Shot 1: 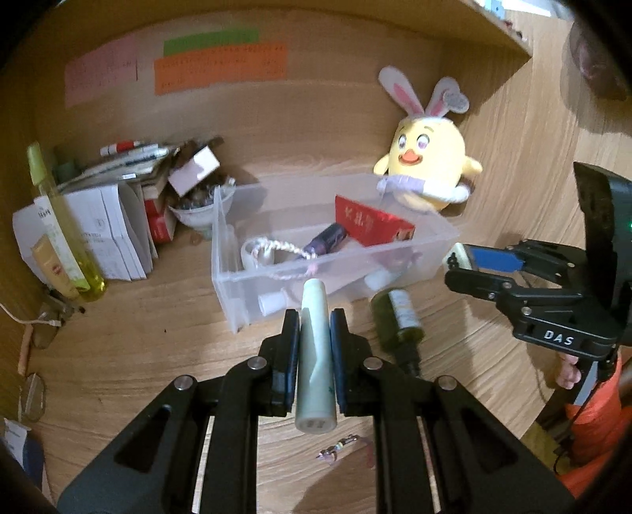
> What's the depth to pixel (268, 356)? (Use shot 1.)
Pixel (268, 356) appears at a camera distance of 0.086 m.
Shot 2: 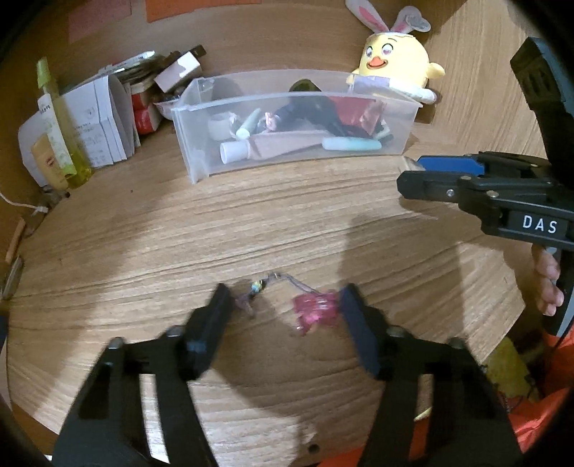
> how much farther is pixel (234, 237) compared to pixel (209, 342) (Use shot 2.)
Seen from the camera, pixel (234, 237) lies further off than pixel (209, 342) by about 0.081 m.
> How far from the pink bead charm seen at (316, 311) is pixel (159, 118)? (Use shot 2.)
The distance of pixel (159, 118) from the pink bead charm seen at (316, 311) is about 0.381 m.
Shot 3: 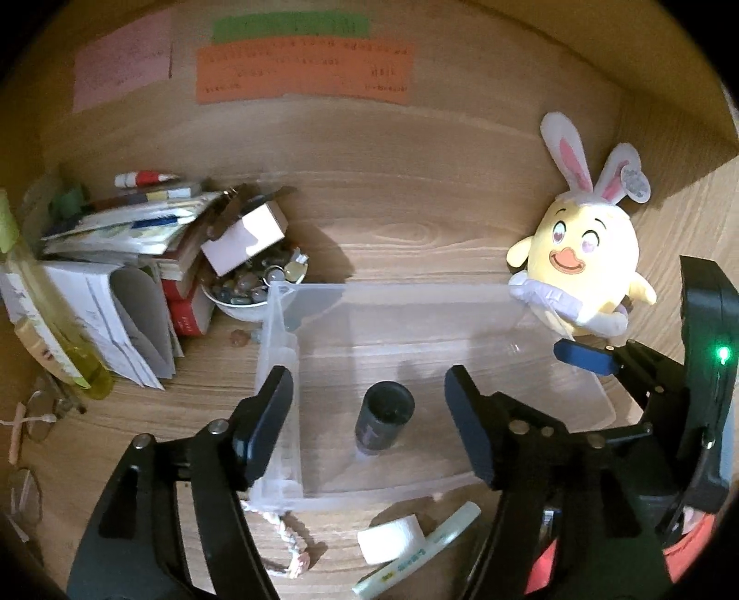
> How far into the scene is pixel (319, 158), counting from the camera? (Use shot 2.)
Pixel (319, 158) lies at roughly 0.224 m from the camera.
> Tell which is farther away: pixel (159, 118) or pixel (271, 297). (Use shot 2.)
Between pixel (159, 118) and pixel (271, 297), the object deeper in the scene is pixel (159, 118).
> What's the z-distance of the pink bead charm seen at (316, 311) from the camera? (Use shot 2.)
Relative to the camera, the pink bead charm seen at (316, 311) sits at a depth of 0.120 m.
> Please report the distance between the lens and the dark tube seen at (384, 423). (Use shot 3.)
The dark tube seen at (384, 423) appears at a camera distance of 0.124 m.
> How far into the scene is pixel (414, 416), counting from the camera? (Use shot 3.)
From where the picture was taken, pixel (414, 416) is about 0.225 m away.
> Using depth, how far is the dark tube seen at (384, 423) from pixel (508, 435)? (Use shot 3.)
The real-world distance between the dark tube seen at (384, 423) and pixel (508, 435) is approximately 0.069 m.
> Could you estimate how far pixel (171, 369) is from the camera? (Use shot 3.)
The camera sees pixel (171, 369) at a depth of 0.215 m.
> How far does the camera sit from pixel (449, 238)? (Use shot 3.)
The z-distance from the camera to pixel (449, 238) is 0.349 m.
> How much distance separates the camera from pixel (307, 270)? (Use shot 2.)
Looking through the camera, pixel (307, 270) is about 0.139 m away.
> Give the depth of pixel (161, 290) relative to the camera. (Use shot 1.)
Pixel (161, 290) sits 0.252 m from the camera.
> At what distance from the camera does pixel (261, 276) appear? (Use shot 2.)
Relative to the camera, pixel (261, 276) sits at a depth of 0.136 m.
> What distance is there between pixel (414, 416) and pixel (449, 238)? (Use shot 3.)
Between pixel (414, 416) and pixel (449, 238), the distance is 0.226 m.
